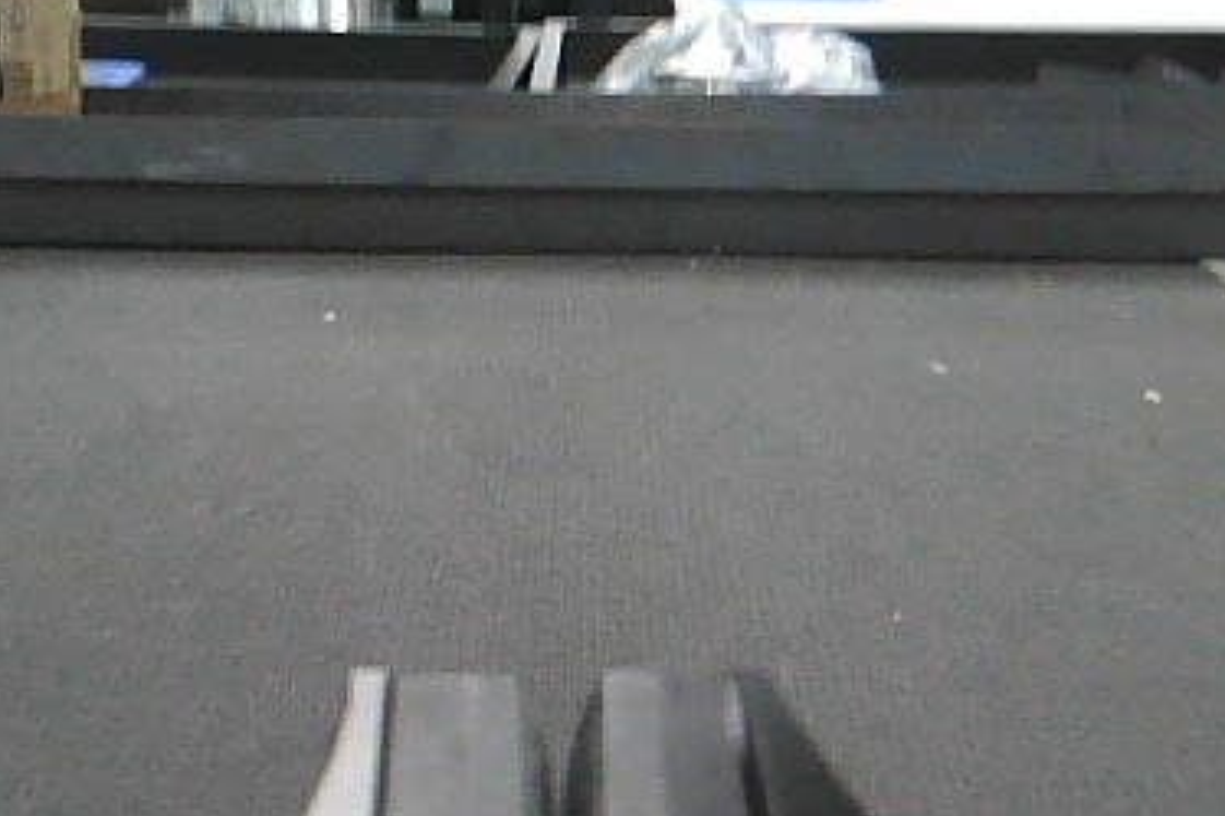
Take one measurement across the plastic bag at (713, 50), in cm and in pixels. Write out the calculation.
Physical size ≈ 24.1 cm
Edges: (620, 50), (866, 50)
Size in pixels = 866 - 620 = 246 px
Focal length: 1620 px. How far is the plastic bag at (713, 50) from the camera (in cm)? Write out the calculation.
Distance = focal length × physical size / size in pixels = 1620 × 24.1 / 246 = 158.7 cm
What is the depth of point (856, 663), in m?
0.514
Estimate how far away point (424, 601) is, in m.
0.549
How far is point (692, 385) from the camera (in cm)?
73.5
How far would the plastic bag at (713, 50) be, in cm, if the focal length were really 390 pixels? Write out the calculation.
Distance = focal length × physical size / size in pixels = 390 × 24.1 / 246 = 38.2 cm
